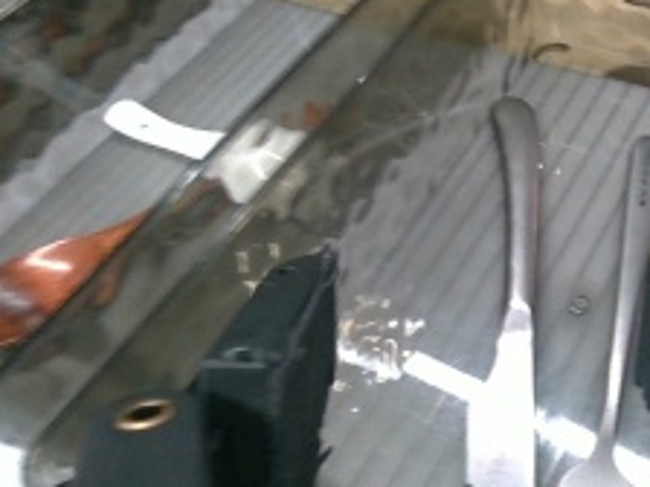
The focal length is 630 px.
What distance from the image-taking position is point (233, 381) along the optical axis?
0.238 feet

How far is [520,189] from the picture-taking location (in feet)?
0.784

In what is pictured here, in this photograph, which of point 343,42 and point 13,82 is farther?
point 13,82

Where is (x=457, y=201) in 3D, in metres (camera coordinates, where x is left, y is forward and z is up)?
(-0.053, 0.248, 0.017)

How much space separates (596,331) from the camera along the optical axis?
199 millimetres

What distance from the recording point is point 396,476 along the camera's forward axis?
193 mm

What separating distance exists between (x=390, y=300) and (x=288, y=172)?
6.8cm

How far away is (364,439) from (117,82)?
0.235 m

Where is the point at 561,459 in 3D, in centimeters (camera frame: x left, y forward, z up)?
(-7.1, 18.0, -6.5)

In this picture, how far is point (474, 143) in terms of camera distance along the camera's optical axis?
263mm

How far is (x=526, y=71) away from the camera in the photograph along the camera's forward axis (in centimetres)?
28.1

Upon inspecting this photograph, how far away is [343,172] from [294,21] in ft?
0.590

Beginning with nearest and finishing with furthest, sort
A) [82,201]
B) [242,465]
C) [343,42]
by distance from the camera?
[242,465] < [343,42] < [82,201]

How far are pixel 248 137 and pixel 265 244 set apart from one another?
0.035 metres

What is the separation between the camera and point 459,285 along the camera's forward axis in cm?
22.5

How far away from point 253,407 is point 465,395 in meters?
0.142

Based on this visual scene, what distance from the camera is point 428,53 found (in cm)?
22.5

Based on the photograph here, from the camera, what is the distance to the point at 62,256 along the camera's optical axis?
0.896 feet

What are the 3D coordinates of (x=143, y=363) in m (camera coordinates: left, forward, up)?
(0.043, 0.162, -0.029)

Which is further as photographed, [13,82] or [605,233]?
[13,82]

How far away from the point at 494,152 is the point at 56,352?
175 mm

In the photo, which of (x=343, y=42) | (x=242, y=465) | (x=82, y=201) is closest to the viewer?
(x=242, y=465)

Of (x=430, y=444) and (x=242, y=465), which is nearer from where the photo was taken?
(x=242, y=465)
